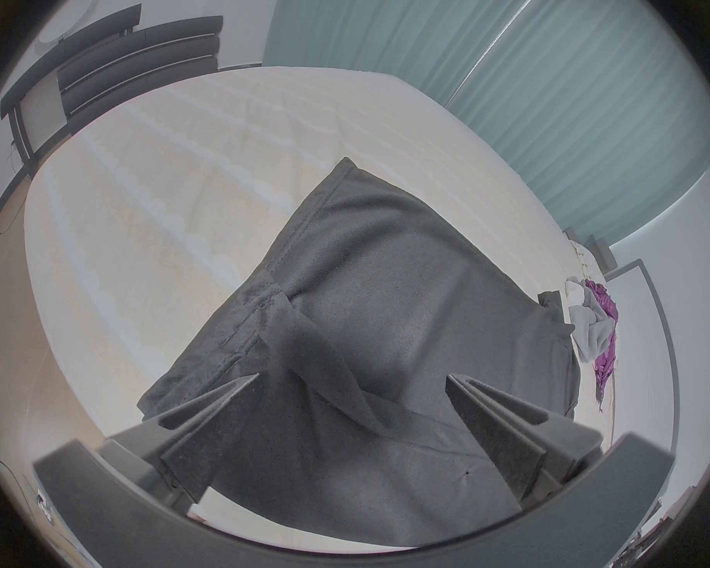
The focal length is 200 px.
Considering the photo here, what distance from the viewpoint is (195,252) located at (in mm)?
120

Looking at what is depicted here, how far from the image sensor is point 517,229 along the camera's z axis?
397 millimetres

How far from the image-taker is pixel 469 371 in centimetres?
16.8

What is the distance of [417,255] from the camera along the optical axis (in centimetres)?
19.8

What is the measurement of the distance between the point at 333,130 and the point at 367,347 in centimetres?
29.8

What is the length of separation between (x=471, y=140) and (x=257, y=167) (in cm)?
87.9

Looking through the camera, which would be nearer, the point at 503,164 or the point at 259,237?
the point at 259,237

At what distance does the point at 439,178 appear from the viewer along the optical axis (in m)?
0.310

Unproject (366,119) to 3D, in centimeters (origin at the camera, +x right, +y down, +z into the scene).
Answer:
(2.2, -31.1, 31.3)

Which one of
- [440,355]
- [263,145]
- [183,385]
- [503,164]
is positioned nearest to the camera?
[183,385]

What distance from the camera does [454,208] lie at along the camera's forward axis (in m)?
0.285

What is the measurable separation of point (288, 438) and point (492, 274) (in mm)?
294

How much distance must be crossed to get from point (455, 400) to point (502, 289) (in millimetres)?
234

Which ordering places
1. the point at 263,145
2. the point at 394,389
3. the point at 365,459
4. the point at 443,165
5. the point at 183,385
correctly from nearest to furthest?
the point at 183,385
the point at 365,459
the point at 394,389
the point at 263,145
the point at 443,165

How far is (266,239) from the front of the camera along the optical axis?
14.7cm

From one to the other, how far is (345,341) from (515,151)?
1.591 meters

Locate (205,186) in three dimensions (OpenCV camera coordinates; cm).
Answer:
(-13.3, -8.6, 14.1)

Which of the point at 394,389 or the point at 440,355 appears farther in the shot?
the point at 440,355

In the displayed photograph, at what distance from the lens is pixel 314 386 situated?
116 mm

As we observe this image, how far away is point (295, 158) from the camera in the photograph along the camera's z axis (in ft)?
0.640

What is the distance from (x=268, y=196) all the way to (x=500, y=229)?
1.355 ft

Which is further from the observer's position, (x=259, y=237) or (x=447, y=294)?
(x=447, y=294)

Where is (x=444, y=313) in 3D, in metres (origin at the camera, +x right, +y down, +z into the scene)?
(0.086, 0.028, 0.182)
